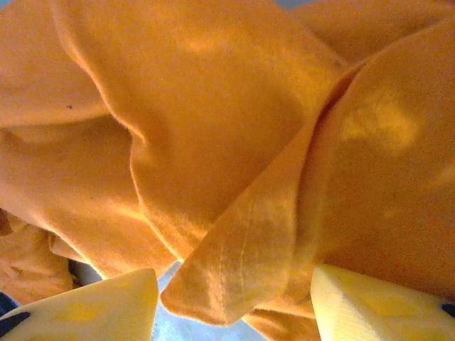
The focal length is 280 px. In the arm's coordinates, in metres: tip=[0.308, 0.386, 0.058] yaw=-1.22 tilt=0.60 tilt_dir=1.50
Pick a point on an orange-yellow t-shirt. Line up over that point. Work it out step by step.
Orange-yellow t-shirt: pixel (242, 263)
Where the gripper would land: (234, 279)
Offset right in the picture ≈ 0.006 m
Offset up in the picture ≈ 0.011 m
Picture right, in the arm's axes = (cos(yaw), sin(yaw)) = (cos(-1.22), sin(-1.22)) = (0.344, -0.939)
Picture up, in the arm's axes = (-sin(yaw), cos(yaw)) = (0.939, 0.344)
Move = offset right × picture right + offset up × picture up = 0.006 × (0.344, -0.939) + 0.011 × (0.939, 0.344) = (0.012, -0.002) m
New position = tip + move = (0.308, 0.386) + (0.012, -0.002) = (0.320, 0.384) m
Length of the move = √(0.012² + (-0.002)²) = 0.012 m
Lined up to begin with (within 0.02 m)? 0.012 < 0.02, so yes
